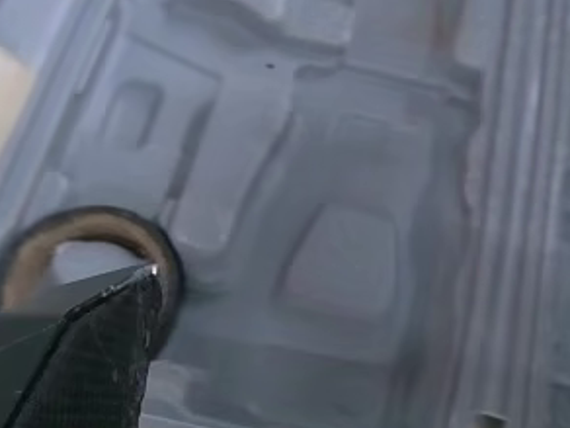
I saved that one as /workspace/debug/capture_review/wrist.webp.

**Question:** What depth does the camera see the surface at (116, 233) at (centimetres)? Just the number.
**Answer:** 19.1

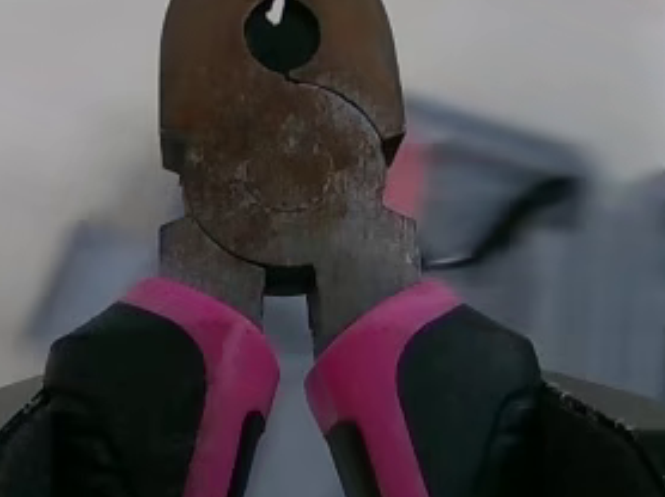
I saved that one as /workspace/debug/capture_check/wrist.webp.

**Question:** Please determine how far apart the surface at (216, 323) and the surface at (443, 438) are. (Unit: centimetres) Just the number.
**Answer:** 2.4

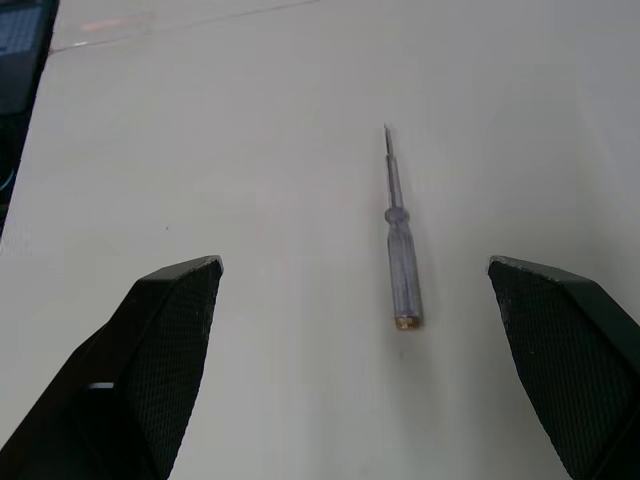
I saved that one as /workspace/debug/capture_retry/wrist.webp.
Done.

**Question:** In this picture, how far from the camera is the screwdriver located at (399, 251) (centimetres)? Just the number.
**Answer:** 20.0

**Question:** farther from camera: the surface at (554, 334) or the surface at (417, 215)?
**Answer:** surface at (417, 215)

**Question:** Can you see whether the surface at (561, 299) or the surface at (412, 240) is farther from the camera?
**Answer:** surface at (412, 240)

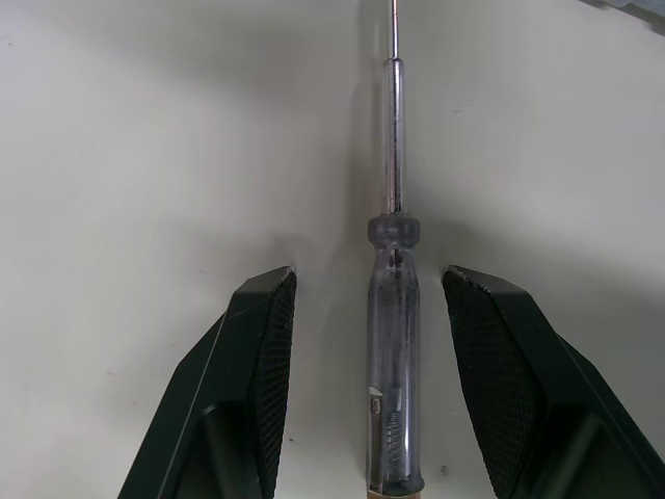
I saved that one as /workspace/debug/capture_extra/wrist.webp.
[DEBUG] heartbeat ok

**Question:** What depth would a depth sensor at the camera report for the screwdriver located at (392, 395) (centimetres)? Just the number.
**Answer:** 9.3

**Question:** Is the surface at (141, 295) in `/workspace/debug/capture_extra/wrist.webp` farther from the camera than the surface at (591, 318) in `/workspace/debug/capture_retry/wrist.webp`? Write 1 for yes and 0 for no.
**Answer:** 1

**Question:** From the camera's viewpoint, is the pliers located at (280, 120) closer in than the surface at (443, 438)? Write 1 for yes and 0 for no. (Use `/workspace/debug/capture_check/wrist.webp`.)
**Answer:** 0

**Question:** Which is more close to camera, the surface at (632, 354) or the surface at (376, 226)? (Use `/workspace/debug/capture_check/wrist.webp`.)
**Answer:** surface at (376, 226)

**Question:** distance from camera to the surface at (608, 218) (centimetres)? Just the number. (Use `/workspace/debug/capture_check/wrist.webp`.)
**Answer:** 29.1

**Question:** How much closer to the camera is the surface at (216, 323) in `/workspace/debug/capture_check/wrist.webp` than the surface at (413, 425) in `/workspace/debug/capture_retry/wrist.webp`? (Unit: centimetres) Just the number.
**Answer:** 8.1

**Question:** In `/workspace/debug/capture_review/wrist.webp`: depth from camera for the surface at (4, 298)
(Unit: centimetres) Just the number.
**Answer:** 18.4

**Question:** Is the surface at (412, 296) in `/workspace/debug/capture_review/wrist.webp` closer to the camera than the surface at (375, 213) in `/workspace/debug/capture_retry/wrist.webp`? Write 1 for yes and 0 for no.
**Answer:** 1

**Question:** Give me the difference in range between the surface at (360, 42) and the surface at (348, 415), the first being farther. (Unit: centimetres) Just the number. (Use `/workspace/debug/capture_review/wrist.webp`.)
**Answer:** 5.4

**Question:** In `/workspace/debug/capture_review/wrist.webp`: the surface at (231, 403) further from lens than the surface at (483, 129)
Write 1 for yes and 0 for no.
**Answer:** 0

